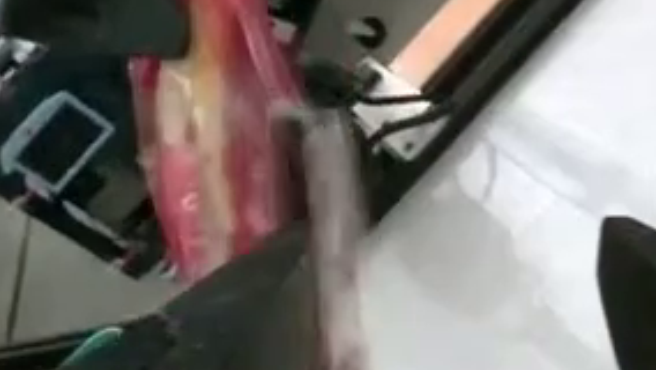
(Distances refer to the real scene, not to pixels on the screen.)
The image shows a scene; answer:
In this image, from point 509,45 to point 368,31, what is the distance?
2165 millimetres

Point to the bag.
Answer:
[246,139]

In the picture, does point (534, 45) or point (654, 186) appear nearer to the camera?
point (654, 186)

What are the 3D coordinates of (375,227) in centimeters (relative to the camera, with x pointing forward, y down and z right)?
(60.6, 3.3, 3.9)

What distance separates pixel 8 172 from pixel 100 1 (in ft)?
7.998

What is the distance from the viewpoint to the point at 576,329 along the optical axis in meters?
0.410

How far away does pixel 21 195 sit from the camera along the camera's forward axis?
2.536 metres

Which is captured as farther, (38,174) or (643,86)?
(38,174)

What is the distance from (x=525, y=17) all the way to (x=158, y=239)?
2.311 meters

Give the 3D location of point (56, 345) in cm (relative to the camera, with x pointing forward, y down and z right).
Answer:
(57.1, 11.6, -19.7)

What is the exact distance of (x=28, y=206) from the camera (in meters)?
2.570

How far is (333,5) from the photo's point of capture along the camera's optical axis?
3166mm

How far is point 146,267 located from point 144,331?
267.6cm

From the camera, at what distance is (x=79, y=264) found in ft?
10.639

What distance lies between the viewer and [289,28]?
0.325 m

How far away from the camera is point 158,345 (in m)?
0.069

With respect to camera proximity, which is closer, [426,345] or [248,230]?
[248,230]

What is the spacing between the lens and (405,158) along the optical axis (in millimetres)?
595
